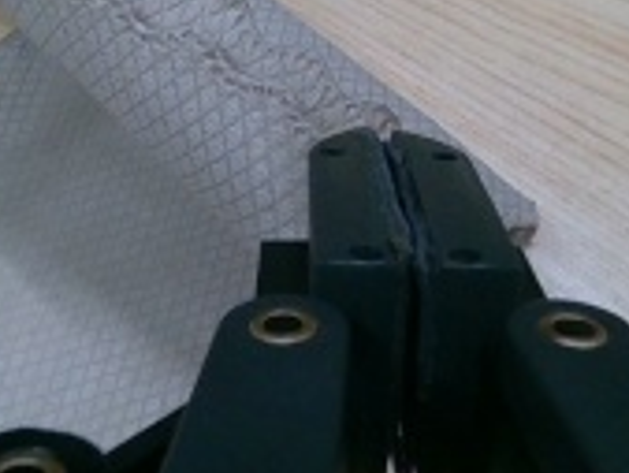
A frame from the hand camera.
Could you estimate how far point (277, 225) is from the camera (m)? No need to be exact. about 0.10m
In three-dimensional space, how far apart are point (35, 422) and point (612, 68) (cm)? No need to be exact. about 14cm
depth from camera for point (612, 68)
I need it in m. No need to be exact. about 0.17m
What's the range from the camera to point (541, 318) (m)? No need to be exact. about 0.07m
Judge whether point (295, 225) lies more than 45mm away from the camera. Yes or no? yes
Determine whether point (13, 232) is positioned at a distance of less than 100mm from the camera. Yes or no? no
